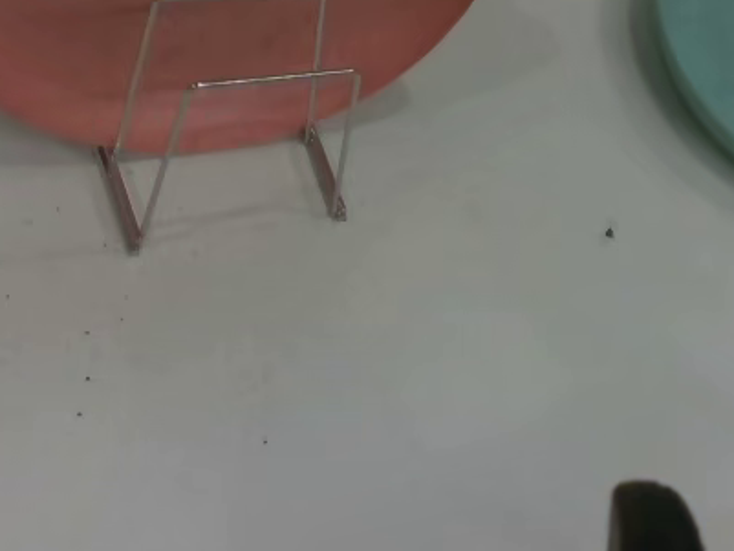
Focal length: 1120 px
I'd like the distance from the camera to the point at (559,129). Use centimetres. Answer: 51.3cm.
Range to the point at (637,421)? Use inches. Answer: Looks like 18.1in.
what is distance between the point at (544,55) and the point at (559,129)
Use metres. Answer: 0.040m or so.
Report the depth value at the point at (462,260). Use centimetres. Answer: Close to 47.2cm.
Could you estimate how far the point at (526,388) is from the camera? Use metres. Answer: 0.454m, roughly.
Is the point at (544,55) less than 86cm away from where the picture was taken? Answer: yes
